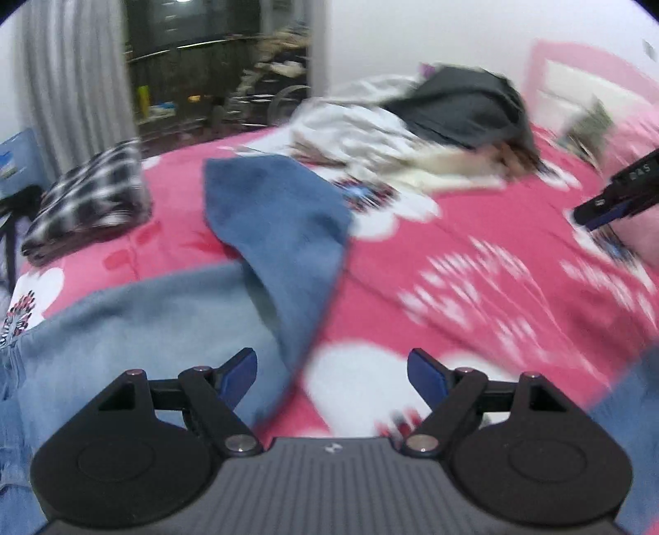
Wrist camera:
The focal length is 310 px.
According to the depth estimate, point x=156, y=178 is 521 mm from the camera.
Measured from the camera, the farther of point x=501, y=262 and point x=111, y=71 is point x=111, y=71.
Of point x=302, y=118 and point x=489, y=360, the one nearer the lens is point x=489, y=360.
